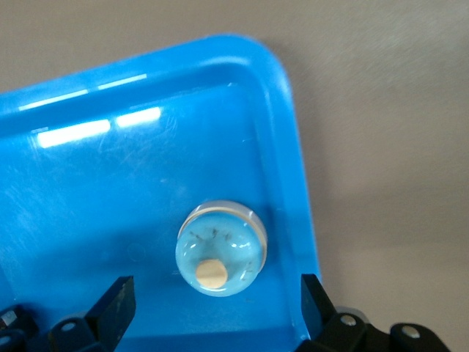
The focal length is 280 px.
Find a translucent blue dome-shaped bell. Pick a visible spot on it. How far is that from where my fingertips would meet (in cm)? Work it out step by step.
Where the fingertips would meet: at (217, 280), depth ≈ 16.4 cm
Translucent blue dome-shaped bell: at (222, 237), depth ≈ 17.1 cm
Forward = object depth − fingertip depth = 17.1 − 16.4 = 0.7 cm
Right of the fingertips ≈ 0.3 cm
Down from the fingertips ≈ -2.3 cm
Straight-line distance = √(forward² + right² + down²) = √(0.7² + 0.3² + (-2.3)²) = 2.4 cm
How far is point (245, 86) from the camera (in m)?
0.174
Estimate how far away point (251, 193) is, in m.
0.198
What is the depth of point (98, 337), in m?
0.109
